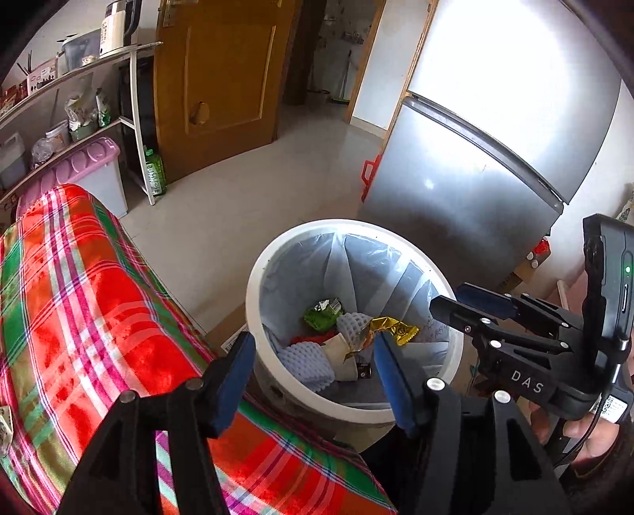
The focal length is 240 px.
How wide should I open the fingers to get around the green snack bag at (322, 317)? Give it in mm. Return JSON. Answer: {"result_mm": 42}
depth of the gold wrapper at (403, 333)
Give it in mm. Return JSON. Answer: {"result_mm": 317}
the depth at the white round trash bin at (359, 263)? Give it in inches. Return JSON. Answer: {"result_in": 13.7}
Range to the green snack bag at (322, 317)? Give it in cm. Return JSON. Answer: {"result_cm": 36.8}
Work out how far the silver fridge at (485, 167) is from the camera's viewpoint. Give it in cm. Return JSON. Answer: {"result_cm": 41.2}
